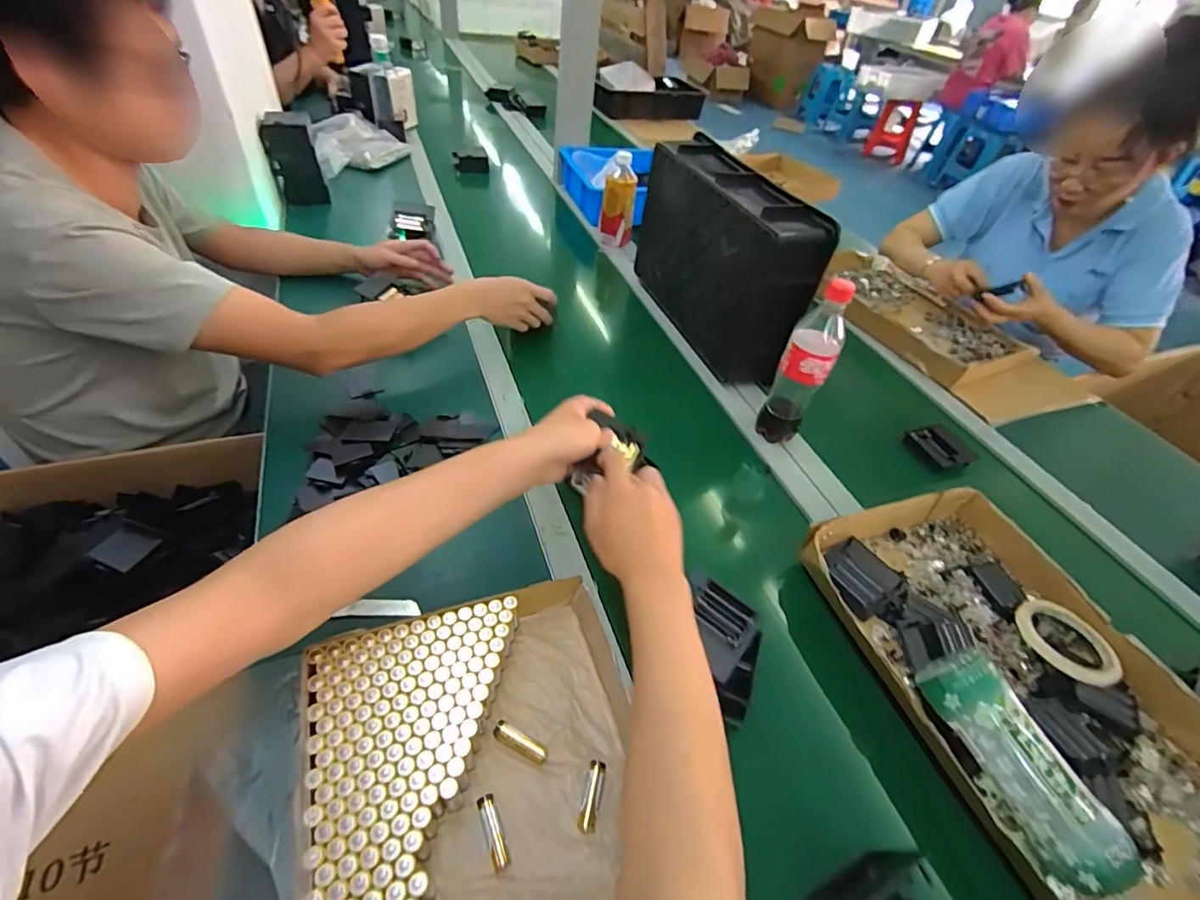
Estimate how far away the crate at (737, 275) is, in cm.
87.8
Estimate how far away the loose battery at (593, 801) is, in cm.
43.0
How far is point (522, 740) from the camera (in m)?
0.45
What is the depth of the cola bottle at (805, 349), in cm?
69.8
